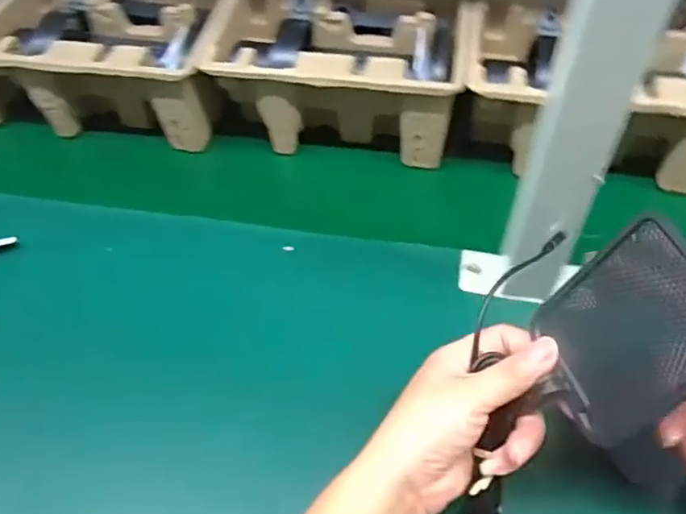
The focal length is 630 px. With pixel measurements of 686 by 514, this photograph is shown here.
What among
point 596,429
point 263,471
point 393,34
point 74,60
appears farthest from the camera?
point 263,471

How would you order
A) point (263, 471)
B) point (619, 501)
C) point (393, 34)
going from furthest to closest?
point (263, 471)
point (393, 34)
point (619, 501)

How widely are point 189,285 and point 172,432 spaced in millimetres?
147

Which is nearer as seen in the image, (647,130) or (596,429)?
(596,429)

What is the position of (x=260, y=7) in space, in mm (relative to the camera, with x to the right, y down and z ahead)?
(-81, -247, 609)

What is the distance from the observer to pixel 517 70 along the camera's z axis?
1.679 feet

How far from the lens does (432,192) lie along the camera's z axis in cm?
64.7

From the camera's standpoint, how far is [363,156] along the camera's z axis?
653 mm

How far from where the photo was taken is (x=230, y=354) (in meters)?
0.684

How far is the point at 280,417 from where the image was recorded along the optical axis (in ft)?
2.304

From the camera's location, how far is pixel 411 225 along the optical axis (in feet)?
2.244

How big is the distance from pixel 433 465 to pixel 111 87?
0.463 meters

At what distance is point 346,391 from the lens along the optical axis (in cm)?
73.3

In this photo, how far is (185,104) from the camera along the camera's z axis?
55.6 cm

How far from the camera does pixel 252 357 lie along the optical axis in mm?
697

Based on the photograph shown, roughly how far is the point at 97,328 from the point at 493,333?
1.253 feet

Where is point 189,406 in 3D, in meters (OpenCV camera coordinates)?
(-0.156, 0.151, 0.653)

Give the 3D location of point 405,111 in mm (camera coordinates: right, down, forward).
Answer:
(54, -127, 545)

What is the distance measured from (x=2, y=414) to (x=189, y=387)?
0.172 m

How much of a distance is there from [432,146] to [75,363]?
1.252ft

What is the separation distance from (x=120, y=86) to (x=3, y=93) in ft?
0.375

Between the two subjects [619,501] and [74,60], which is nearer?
[619,501]

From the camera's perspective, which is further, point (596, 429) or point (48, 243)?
point (48, 243)
